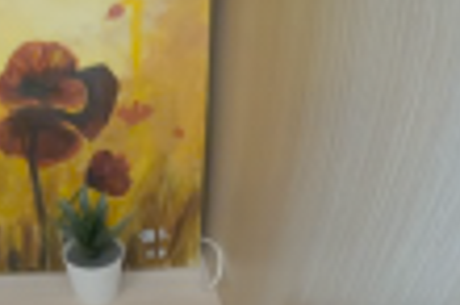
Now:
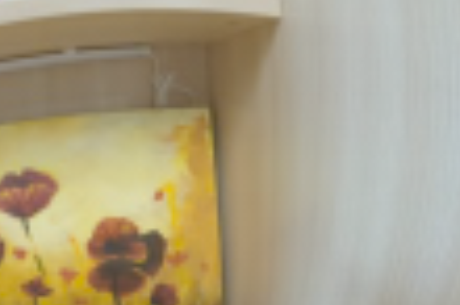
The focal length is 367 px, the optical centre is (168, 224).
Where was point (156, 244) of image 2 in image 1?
[103, 87]
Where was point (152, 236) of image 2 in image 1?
[97, 73]
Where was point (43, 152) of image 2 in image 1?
out of view
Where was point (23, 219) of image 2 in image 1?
out of view
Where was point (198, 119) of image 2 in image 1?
out of view
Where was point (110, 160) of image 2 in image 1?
out of view
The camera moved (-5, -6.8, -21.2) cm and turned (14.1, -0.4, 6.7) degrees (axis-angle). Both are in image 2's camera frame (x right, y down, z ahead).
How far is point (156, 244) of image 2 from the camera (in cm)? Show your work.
In image 1: (103, 87)
Lens distortion: too large to triangulate
Estimated depth ≈ 55.5 cm
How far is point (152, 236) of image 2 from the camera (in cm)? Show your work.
In image 1: (97, 73)
Lens distortion: too large to triangulate
Estimated depth ≈ 55.3 cm
